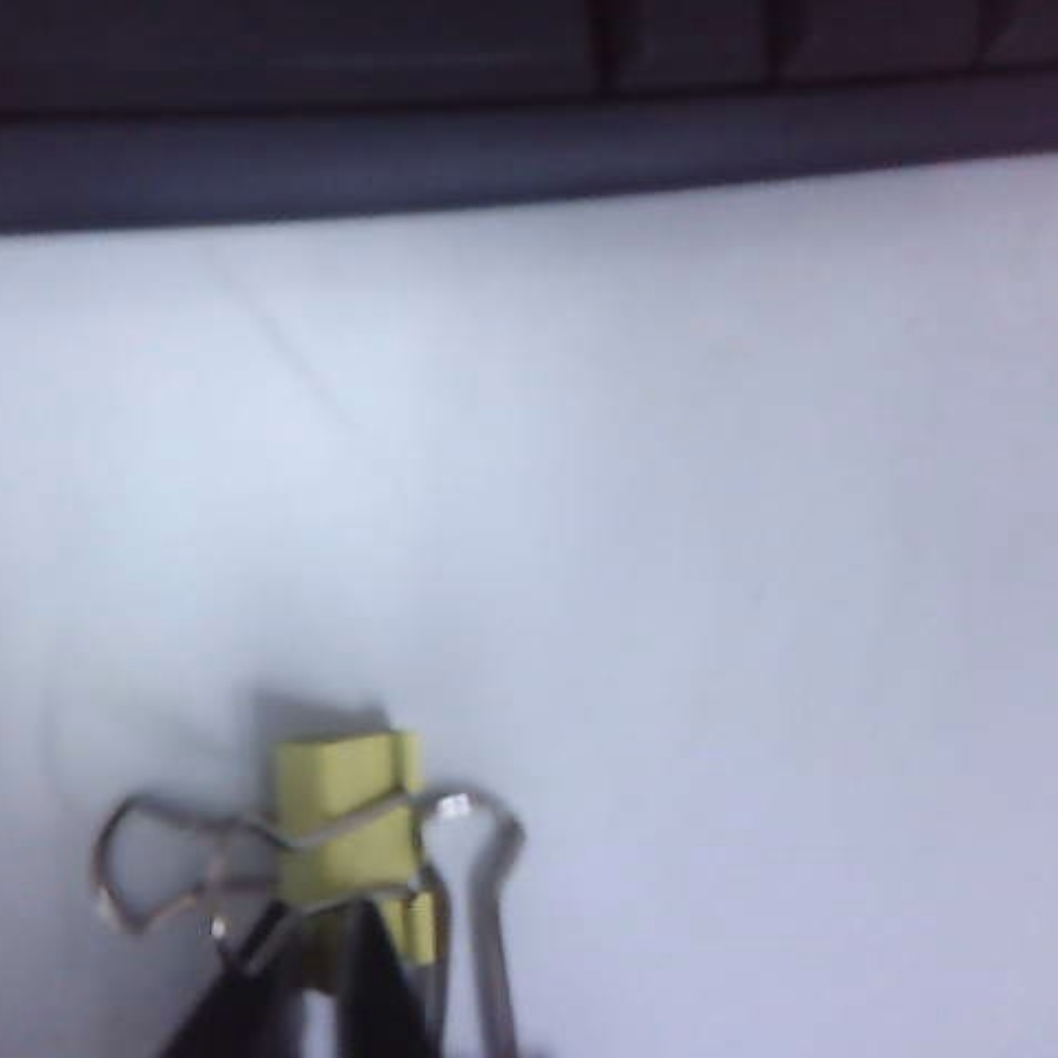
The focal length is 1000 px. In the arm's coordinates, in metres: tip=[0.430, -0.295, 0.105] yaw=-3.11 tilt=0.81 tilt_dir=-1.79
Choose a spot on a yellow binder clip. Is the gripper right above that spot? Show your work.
Yellow binder clip: at (349, 801)
Where the gripper would land: (315, 922)
Gap right in the picture ≈ 0.003 m
Gap up in the picture ≈ 0.012 m
Picture right, in the arm's axes = (cos(yaw), sin(yaw)) = (cos(-3.11), sin(-3.11)) = (-1.000, -0.032)
Picture up, in the arm's axes = (-sin(yaw), cos(yaw)) = (0.032, -1.000)
Move = gap right × picture right + gap up × picture up = 0.003 × (-1.000, -0.032) + 0.012 × (0.032, -1.000) = (-0.003, -0.012) m
Goal = tip + move = (0.430, -0.295) + (-0.003, -0.012) = (0.427, -0.307) m
Length of the move = √((-0.003)² + (-0.012)²) = 0.012 m
Lined up (within 0.02 m)? 0.012 < 0.02, so yes
